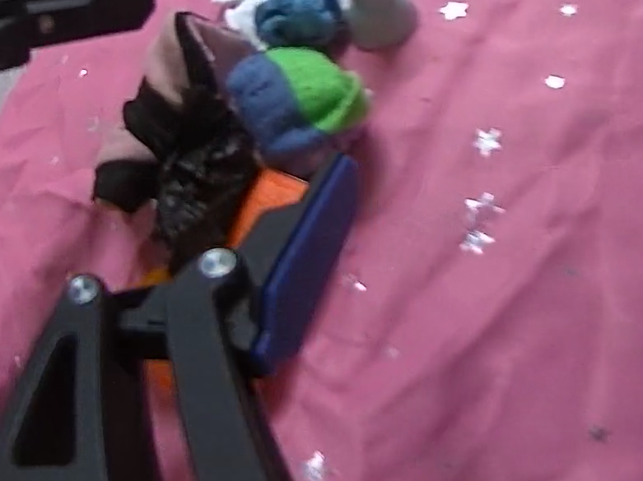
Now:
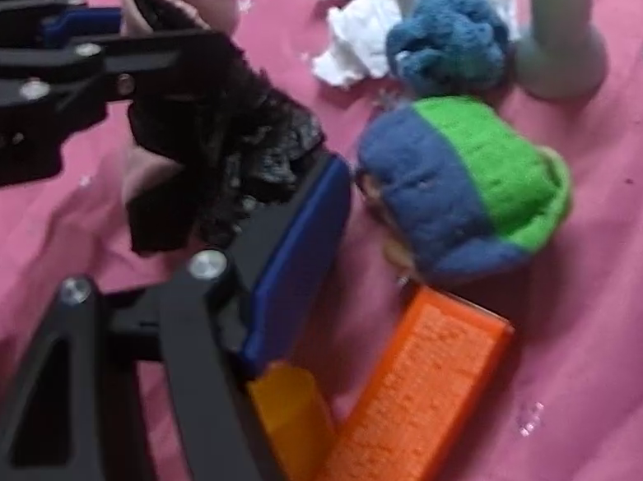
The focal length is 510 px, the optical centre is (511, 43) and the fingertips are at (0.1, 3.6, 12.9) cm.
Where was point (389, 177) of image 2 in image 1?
[241, 91]
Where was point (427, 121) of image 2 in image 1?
[269, 57]
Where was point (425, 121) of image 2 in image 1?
[268, 58]
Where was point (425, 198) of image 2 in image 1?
[261, 101]
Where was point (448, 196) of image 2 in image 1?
[275, 98]
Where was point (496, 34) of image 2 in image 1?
[328, 4]
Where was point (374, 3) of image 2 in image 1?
[255, 0]
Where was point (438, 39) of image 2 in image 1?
[284, 8]
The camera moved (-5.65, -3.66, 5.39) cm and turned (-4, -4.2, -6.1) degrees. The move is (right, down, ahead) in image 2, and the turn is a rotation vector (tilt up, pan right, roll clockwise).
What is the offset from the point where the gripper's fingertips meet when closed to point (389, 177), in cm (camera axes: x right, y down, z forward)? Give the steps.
Match in image 1: (241, 91)
Lens distortion: large, but it mostly cancels out here
Corrected for the turn = (241, 91) rotated by (4, 4.2, 6.1) degrees = (286, 28)
Disparity in y = 28 - 177 = -149 px
Pixels from centre = 28 - 43 = -15 px
Depth = (focal length * move down - pixels from centre * move ahead) / disparity = (510 * (-3.66) - (-15) * 5.39) / (-149) = (-1866.6 - (-80.85)) / (-149) = -1785.75 / (-149) = 12.0 cm
Right of the camera ≈ -3.0 cm
Down from the camera ≈ 3.3 cm
From the fingertips = (right, down, depth) - fingertips = (-3.0, 3.3, 12.0) - (0.1, 3.6, 12.9) = (-3.1, -0.3, -0.9) cm
Would the fingertips close on that exact spot? maybe
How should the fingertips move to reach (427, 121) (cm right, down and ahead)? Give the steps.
Match in image 1: (269, 57)
Lens distortion: large, but it mostly cancels out here
Corrected for the turn = (269, 57) rotated by (4, 4.2, 6.1) degrees = (315, -2)
Disparity in y = -2 - 121 = -123 px
Pixels from centre = -2 - 43 = -45 px
Depth = (focal length * move down - pixels from centre * move ahead) / disparity = (510 * (-3.66) - (-45) * 5.39) / (-123) = (-1866.6 - (-242.55)) / (-123) = -1624.05 / (-123) = 13.2 cm
Right of the camera = (x - centre x) * depth / focal length = (427 - 511) * 13.2 / 510 = -2.2 cm
Down from the camera = (y - centre y) * depth / focal length = (121 - 43) * 13.2 / 510 = 2.0 cm
From the fingertips = (right, down, depth) - fingertips = (-2.2, 2.0, 13.2) - (0.1, 3.6, 12.9) = (-2.3, -1.6, 0.3) cm
Would the fingertips close on that exact spot? maybe
